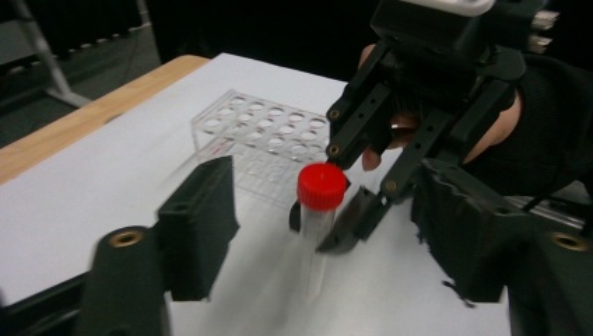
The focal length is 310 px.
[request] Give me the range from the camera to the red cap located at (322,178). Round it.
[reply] 5 inches.
